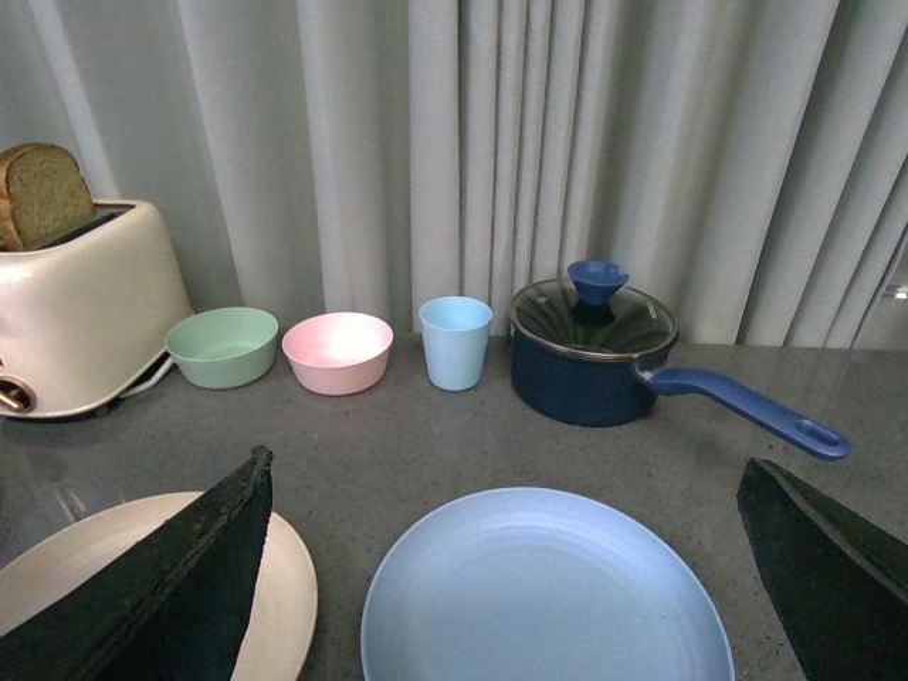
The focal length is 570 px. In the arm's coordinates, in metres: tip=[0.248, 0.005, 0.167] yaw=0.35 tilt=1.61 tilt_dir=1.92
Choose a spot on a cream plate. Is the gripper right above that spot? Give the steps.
Cream plate: at (285, 598)
Spot straight below the gripper: below the picture
Offset right in the picture ≈ -0.121 m
Offset up in the picture ≈ 0.165 m
Picture right, in the arm's axes = (cos(yaw), sin(yaw)) = (cos(0.35), sin(0.35)) = (0.939, 0.343)
Picture up, in the arm's axes = (-sin(yaw), cos(yaw)) = (-0.343, 0.939)
Move = offset right × picture right + offset up × picture up = -0.121 × (0.939, 0.343) + 0.165 × (-0.343, 0.939) = (-0.170, 0.113) m
Target = tip + move = (0.248, 0.005) + (-0.170, 0.113) = (0.078, 0.118) m
Length of the move = √((-0.170)² + 0.113²) = 0.204 m
Lined up (within 0.02 m)? 0.204 ≥ 0.02, so no
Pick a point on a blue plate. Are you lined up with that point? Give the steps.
Blue plate: at (546, 598)
Spot straight below the gripper: below the picture
Offset right in the picture ≈ 0.050 m
Offset up in the picture ≈ 0.182 m
Picture right, in the arm's axes = (cos(yaw), sin(yaw)) = (cos(0.35), sin(0.35)) = (0.939, 0.343)
Picture up, in the arm's axes = (-sin(yaw), cos(yaw)) = (-0.343, 0.939)
Move = offset right × picture right + offset up × picture up = 0.050 × (0.939, 0.343) + 0.182 × (-0.343, 0.939) = (-0.015, 0.188) m
Target = tip + move = (0.248, 0.005) + (-0.015, 0.188) = (0.233, 0.193) m
Length of the move = √((-0.015)² + 0.188²) = 0.189 m
Lined up (within 0.02 m)? 0.189 ≥ 0.02, so no
